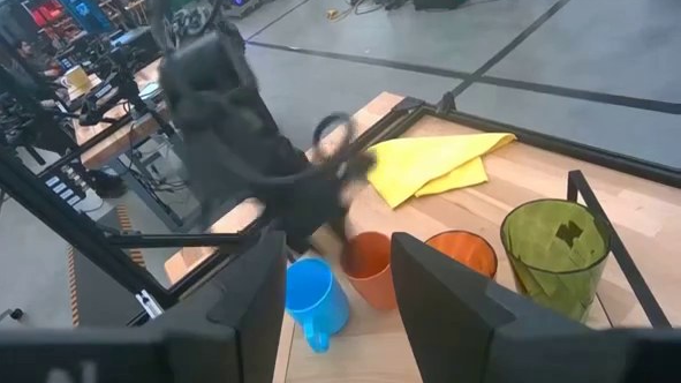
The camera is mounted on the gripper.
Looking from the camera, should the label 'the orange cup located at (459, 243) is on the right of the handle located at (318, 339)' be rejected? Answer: No.
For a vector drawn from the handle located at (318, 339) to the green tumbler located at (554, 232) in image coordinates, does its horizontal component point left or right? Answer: Right.
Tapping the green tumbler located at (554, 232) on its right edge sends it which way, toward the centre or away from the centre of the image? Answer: Toward the centre.
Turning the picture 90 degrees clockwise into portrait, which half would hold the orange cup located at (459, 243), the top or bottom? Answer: Bottom.
